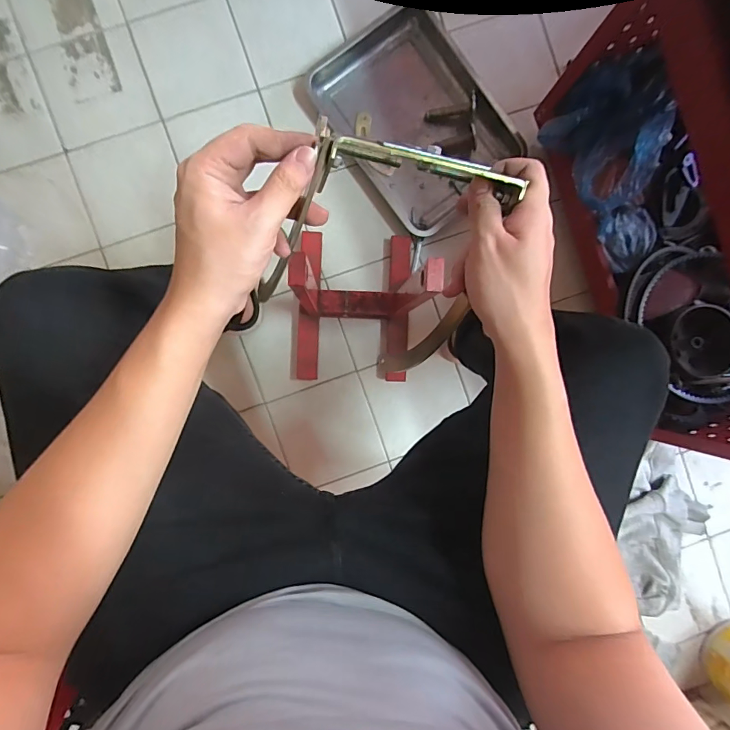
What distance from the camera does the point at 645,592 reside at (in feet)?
2.853

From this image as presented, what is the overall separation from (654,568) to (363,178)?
0.988 m

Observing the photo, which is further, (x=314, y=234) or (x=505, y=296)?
(x=314, y=234)

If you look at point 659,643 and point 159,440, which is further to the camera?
point 659,643

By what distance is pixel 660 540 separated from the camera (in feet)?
2.865

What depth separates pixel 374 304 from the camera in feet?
2.481

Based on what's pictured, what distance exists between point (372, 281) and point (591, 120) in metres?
0.456

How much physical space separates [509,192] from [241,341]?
2.173 feet

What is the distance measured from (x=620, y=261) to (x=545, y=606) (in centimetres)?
69.0

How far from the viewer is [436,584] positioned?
1.152 ft

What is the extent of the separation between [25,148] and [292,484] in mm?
882

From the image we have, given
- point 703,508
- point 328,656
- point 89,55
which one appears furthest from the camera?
point 703,508

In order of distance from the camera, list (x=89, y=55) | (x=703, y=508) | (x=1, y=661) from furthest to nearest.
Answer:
(x=703, y=508)
(x=89, y=55)
(x=1, y=661)

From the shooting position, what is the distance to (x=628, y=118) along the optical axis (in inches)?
26.60

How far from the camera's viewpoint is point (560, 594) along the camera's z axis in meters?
0.280

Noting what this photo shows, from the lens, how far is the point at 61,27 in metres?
0.793

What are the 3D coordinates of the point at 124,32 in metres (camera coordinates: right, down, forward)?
(-0.454, -0.628, 0.803)

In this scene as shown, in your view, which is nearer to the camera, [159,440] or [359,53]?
[159,440]

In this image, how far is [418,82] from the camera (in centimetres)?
83.3

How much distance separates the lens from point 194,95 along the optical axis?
813 mm

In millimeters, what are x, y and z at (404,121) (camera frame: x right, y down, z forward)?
(77, -477, 833)

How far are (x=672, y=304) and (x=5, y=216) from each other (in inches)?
47.42

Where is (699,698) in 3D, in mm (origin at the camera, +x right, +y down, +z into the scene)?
(683, 681, 868)
